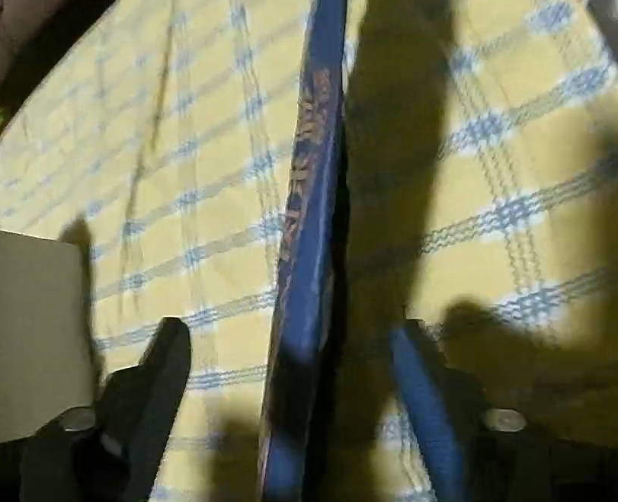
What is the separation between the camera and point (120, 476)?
72mm

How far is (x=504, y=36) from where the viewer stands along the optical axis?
139 mm

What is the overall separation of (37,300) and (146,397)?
0.202m

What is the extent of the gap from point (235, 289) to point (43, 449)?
0.425 feet

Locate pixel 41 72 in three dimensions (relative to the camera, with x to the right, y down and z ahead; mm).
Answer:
(-646, -422, 946)

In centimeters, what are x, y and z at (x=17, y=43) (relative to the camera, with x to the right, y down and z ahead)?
(-64.9, -45.2, 82.5)

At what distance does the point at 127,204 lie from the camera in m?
0.251

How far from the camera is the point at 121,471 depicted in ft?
0.237

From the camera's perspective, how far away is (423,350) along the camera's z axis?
107 mm

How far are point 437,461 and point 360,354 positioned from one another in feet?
0.252

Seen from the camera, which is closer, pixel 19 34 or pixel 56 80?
pixel 56 80

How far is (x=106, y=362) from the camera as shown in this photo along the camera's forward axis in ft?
0.807

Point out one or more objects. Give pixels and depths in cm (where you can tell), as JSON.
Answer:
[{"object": "package", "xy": [318, 144]}, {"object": "pale open box", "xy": [1, 327], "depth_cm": 21.9}]

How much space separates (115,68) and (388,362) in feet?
0.873

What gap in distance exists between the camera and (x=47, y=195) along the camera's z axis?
12.77 inches

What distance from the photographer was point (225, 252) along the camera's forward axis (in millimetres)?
201

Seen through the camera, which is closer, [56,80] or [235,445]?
[235,445]

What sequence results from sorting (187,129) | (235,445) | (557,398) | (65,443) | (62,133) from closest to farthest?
(65,443)
(557,398)
(235,445)
(187,129)
(62,133)
